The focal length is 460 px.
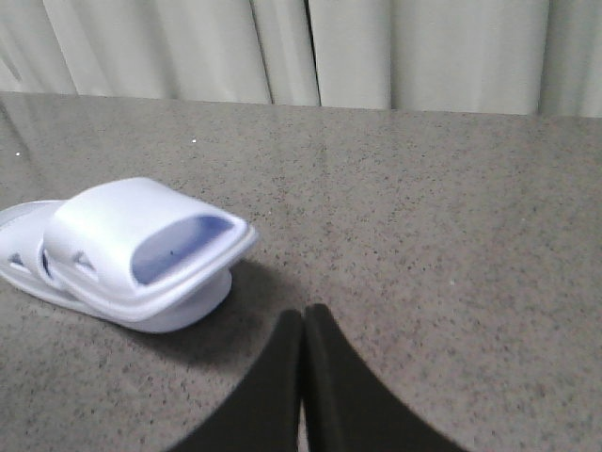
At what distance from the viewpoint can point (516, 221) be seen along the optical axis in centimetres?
37.4

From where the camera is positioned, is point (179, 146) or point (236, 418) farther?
point (179, 146)

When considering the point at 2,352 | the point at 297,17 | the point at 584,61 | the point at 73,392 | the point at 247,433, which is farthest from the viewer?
the point at 297,17

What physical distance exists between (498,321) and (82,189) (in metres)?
0.439

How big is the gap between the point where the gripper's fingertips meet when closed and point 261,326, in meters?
0.207

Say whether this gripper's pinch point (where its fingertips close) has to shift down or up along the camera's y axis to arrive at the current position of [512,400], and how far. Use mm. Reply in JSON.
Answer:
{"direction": "down", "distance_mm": 68}

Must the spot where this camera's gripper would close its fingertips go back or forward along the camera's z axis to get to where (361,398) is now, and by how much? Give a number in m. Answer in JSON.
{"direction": "back", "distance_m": 0.044}

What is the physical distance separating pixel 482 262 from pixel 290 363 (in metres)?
0.288

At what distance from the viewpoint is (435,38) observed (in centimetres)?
52.8

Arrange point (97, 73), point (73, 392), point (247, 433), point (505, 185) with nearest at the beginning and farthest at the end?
point (247, 433)
point (73, 392)
point (505, 185)
point (97, 73)

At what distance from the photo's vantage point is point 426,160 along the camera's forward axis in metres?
0.471

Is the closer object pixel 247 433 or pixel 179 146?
pixel 247 433

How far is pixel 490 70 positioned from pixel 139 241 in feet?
1.417

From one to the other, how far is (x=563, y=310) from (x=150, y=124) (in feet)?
1.796

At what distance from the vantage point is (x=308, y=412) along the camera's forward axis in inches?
3.69

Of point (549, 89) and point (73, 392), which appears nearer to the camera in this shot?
point (73, 392)

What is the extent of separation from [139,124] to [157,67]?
10.9 cm

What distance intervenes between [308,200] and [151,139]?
27.2 centimetres

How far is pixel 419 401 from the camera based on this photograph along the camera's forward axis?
0.845ft

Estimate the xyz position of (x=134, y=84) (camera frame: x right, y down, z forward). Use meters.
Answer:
(-0.269, -0.208, 0.732)

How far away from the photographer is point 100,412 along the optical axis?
10.95 inches

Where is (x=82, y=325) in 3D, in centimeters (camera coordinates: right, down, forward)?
(-16.3, 8.0, 34.0)

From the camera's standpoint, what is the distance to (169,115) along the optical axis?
66.4 centimetres

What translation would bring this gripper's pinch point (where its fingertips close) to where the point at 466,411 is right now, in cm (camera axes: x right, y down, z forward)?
(8.6, 7.3, 13.3)

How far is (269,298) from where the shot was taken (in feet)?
1.107

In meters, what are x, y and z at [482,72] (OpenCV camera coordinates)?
(0.201, -0.162, 0.525)

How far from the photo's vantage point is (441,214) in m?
0.394
